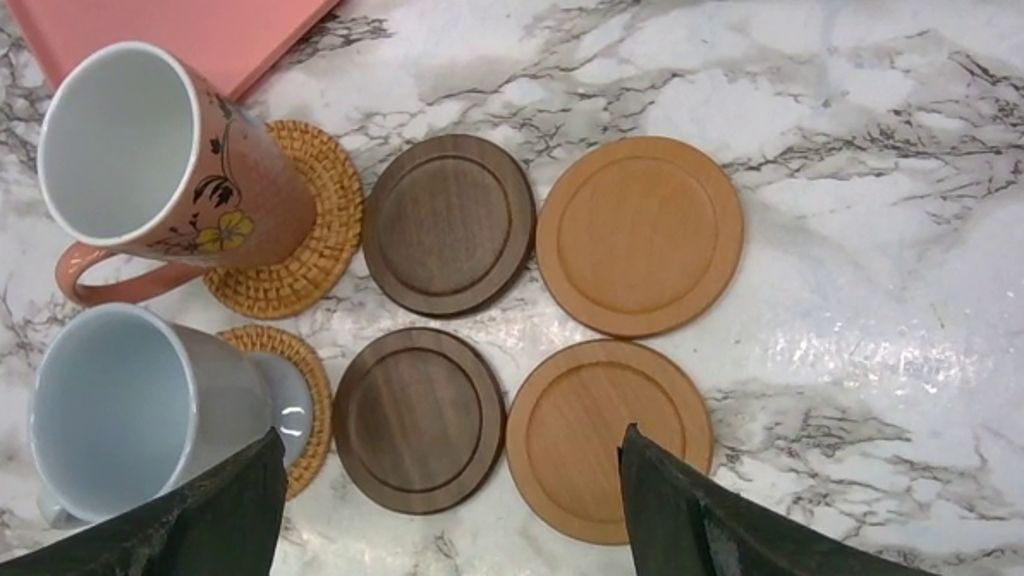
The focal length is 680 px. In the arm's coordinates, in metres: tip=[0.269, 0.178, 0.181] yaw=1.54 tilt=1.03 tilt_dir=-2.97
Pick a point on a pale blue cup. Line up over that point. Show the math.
Pale blue cup: at (133, 415)
Going straight down, the gripper lands at: (583, 450)
Gap right in the image: about -0.192 m
Gap up in the image: about 0.018 m
Image right, in the arm's axes = (cos(yaw), sin(yaw)) = (cos(1.54), sin(1.54)) = (0.031, 1.000)
Image up, in the arm's axes = (-sin(yaw), cos(yaw)) = (-1.000, 0.031)
Move = gap right * image right + gap up * image up = -0.192 * (0.031, 1.000) + 0.018 * (-1.000, 0.031) = (-0.024, -0.191) m
Target = tip + move = (0.269, 0.178) + (-0.024, -0.191) = (0.245, -0.013) m
Length of the move = sqrt((-0.024)^2 + (-0.191)^2) = 0.193 m
Lined up before the move (within 0.02 m)? 0.193 >= 0.02, so no
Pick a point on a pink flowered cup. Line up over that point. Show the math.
Pink flowered cup: at (148, 164)
Going straight down, the gripper lands at: (583, 450)
Gap right in the image: about -0.183 m
Gap up in the image: about 0.132 m
Image right, in the arm's axes = (cos(yaw), sin(yaw)) = (cos(1.54), sin(1.54)) = (0.031, 1.000)
Image up, in the arm's axes = (-sin(yaw), cos(yaw)) = (-1.000, 0.031)
Move = gap right * image right + gap up * image up = -0.183 * (0.031, 1.000) + 0.132 * (-1.000, 0.031) = (-0.138, -0.179) m
Target = tip + move = (0.269, 0.178) + (-0.138, -0.179) = (0.131, -0.001) m
Length of the move = sqrt((-0.138)^2 + (-0.179)^2) = 0.226 m
Lined up before the move (within 0.02 m)? 0.226 >= 0.02, so no
